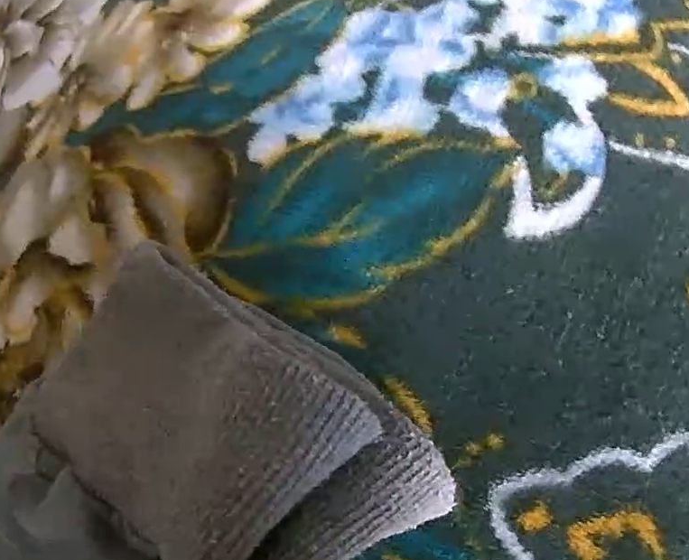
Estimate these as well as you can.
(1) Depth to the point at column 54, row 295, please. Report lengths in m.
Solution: 0.201 meters.
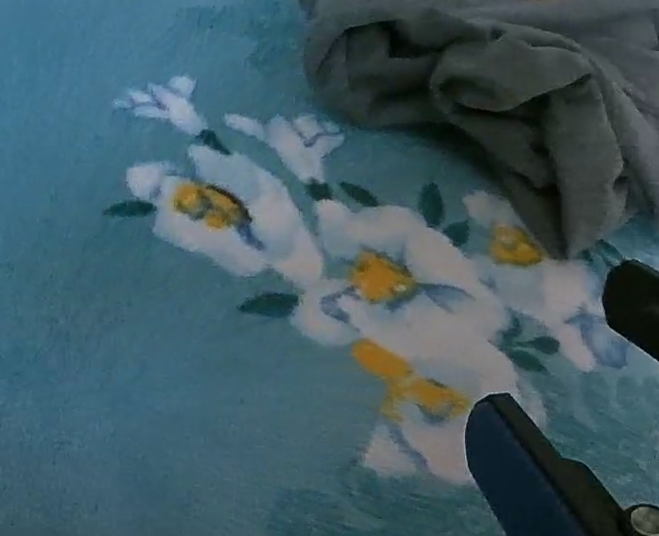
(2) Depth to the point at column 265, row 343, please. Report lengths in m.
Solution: 0.174 meters.
